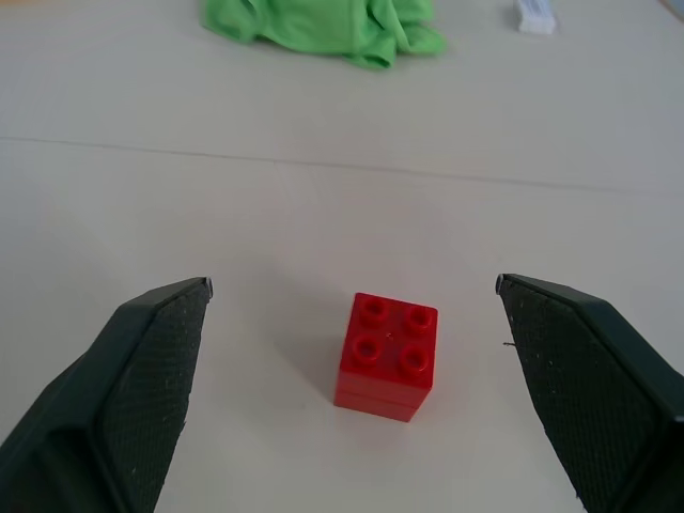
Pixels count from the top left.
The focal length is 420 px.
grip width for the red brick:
34mm
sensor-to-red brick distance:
153mm
